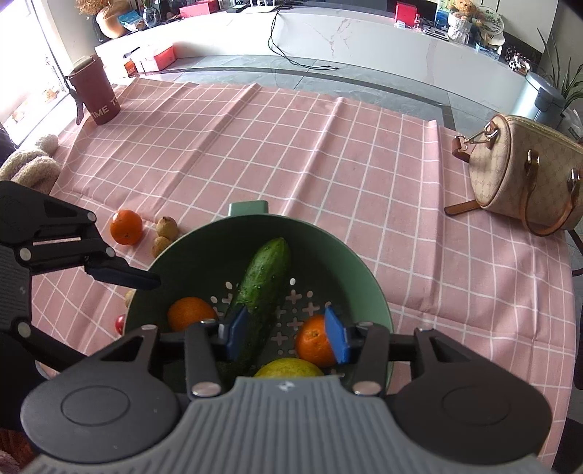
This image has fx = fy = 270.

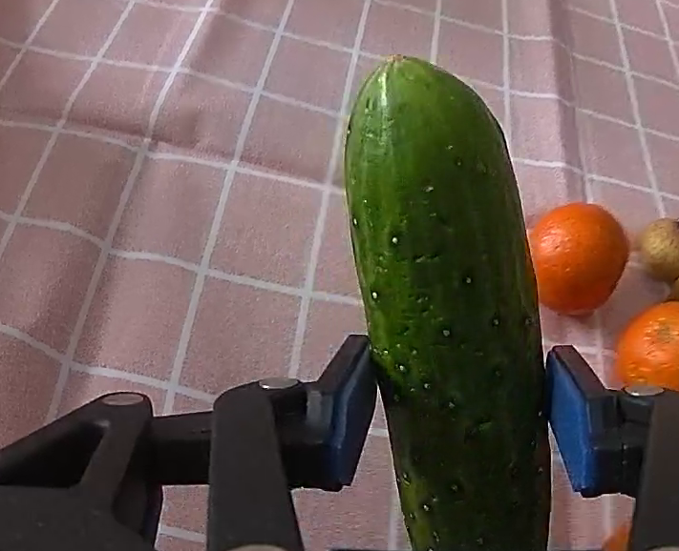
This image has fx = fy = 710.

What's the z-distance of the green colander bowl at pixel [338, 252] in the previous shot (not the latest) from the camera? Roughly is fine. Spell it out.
twenty centimetres

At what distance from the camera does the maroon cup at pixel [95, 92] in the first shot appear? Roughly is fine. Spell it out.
forty centimetres

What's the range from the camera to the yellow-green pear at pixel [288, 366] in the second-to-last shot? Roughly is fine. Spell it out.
eighteen centimetres

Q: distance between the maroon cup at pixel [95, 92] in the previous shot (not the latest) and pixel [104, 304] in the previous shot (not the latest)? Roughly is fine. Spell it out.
forty-five centimetres

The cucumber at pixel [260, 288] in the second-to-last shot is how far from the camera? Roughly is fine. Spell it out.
twenty-one centimetres

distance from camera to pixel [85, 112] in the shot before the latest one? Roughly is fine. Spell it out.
forty-five centimetres

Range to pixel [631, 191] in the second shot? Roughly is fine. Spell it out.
thirty-one centimetres

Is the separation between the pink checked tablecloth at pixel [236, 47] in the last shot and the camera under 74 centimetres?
yes

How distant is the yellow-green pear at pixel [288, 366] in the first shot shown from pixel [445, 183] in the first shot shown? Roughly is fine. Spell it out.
thirty-one centimetres

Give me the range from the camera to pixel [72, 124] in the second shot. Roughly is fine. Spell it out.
twenty-eight centimetres

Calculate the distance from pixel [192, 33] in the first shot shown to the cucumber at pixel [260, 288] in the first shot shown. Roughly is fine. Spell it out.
one hundred ninety-four centimetres

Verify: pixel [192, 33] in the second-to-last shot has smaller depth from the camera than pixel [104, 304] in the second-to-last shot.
no

